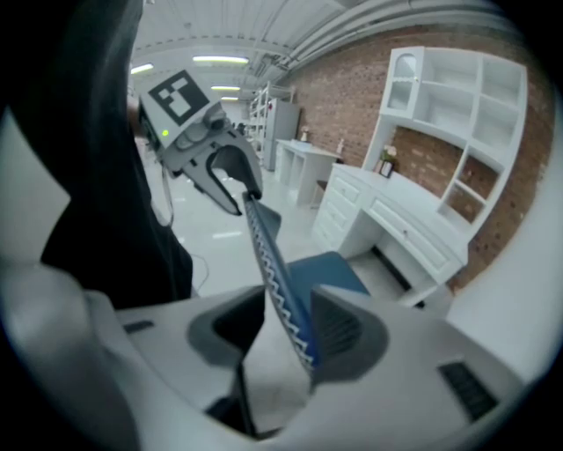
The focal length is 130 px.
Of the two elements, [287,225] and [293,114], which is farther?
[293,114]

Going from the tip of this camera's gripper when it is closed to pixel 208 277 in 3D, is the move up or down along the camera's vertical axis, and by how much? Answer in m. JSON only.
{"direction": "down", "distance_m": 0.364}

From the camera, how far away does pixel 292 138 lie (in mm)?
2618

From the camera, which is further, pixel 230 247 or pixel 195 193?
pixel 195 193

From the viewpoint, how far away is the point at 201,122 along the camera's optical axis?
4.90 inches

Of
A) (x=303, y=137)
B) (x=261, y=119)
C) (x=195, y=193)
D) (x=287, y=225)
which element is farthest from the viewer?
(x=261, y=119)

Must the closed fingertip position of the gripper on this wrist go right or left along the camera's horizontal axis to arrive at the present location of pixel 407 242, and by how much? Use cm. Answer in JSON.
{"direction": "right", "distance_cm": 61.7}

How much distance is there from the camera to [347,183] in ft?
2.832

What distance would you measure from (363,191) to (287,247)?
81.0 centimetres

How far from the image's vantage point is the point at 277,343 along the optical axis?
2.023 feet

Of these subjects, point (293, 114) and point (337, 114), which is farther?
point (293, 114)

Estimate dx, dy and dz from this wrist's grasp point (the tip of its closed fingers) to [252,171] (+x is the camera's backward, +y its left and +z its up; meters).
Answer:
(-0.085, 0.045, 0.130)

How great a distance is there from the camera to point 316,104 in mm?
1870

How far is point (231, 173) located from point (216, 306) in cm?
21.2

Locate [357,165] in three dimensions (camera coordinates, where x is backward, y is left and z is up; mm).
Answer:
(-1440, -885, 695)

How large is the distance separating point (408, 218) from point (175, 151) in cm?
83.4

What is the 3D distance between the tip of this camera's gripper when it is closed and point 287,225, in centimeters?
137.5

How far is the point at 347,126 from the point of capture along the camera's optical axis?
1434 mm

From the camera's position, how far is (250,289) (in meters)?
0.095

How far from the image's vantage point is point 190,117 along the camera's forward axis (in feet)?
0.344

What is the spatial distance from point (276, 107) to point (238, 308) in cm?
306.5

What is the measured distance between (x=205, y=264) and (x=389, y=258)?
173.5 centimetres

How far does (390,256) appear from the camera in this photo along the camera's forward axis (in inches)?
44.51

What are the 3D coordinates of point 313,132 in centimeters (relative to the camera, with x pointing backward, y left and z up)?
(-210.4, -50.0, 161.4)

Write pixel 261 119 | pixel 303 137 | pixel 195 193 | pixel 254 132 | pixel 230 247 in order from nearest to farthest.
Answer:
pixel 230 247
pixel 195 193
pixel 303 137
pixel 261 119
pixel 254 132

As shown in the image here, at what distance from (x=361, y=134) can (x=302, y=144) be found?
37.52 inches

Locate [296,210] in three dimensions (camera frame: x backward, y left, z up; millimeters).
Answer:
(-1763, -147, 152)
